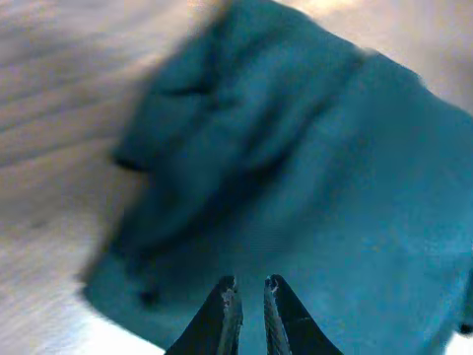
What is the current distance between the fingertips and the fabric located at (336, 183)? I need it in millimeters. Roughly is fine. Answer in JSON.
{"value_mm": 102}
